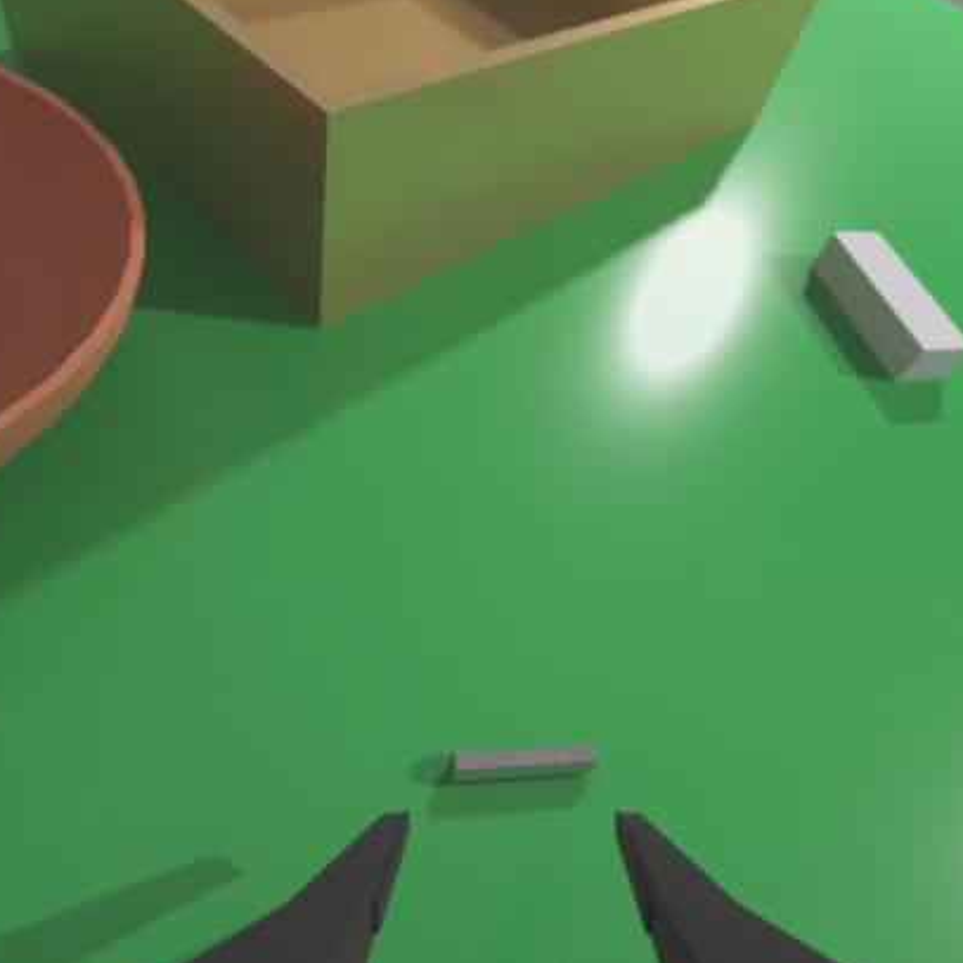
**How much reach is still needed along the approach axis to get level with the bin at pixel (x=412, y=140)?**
7.5 cm

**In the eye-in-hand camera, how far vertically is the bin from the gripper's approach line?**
17.0 cm up

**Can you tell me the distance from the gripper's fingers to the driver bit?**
2.8 cm

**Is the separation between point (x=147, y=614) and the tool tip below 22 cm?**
yep

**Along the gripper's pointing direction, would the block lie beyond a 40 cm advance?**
nope

